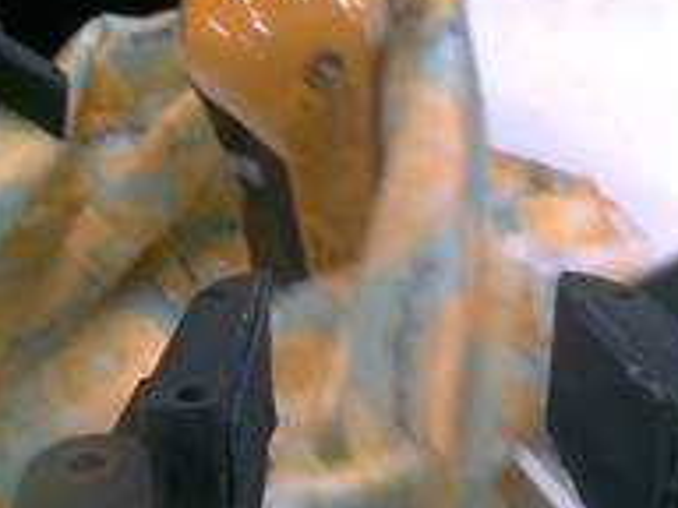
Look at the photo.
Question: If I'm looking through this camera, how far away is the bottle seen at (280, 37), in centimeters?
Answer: 20.3 cm

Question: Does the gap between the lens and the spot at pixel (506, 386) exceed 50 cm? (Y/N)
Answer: N

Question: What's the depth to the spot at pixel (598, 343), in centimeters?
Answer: 8.6 cm

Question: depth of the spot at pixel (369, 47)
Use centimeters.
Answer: 21.0 cm

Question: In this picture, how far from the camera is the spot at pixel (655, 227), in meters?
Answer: 0.310 m

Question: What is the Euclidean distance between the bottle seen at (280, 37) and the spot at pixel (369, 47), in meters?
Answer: 0.024 m

